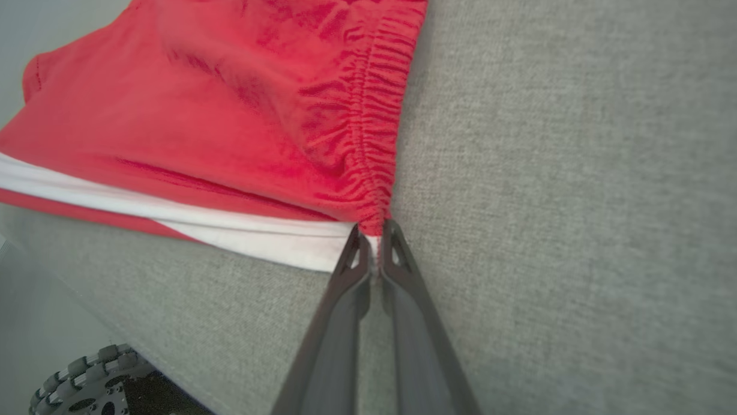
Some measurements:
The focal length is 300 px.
[request] Going by depth from the camera, is the surface at (x=149, y=320) the nearer one relative to the surface at (x=446, y=179)? Yes or no?
[reply] No.
[request] quick q: the surface at (x=398, y=152) under 20 centimetres from the cam? Yes or no?
[reply] Yes.
[request] which of the surface at (x=319, y=251) and the surface at (x=628, y=346) does the camera see from farther away
Reply in plain English.
[reply] For the surface at (x=319, y=251) versus the surface at (x=628, y=346), the deeper object is the surface at (x=319, y=251).
[request] How far into the scene is the surface at (x=632, y=402), counting from the camera? Reply in plain English.
[reply] Along the camera's viewing axis, the surface at (x=632, y=402) is 6.8 centimetres out.
[request] distance from the surface at (x=398, y=152) to the surface at (x=446, y=179)? Reply in plain English.
[reply] Going straight from the surface at (x=398, y=152) to the surface at (x=446, y=179) covers 2.0 centimetres.
[request] From where this photo was taken, how far away is the surface at (x=619, y=85)? Reply in plain English.
[reply] The scene depth at the surface at (x=619, y=85) is 8.7 centimetres.
[request] I want to know how far the surface at (x=628, y=346) is from the surface at (x=619, y=85). Reply in plain English.
[reply] In the real scene, the surface at (x=628, y=346) and the surface at (x=619, y=85) are separated by 7.4 centimetres, point to point.
[request] Distance between the surface at (x=319, y=251) and the surface at (x=149, y=320) please
Reply in plain English.
[reply] The 3D distance between the surface at (x=319, y=251) and the surface at (x=149, y=320) comes to 9.0 centimetres.
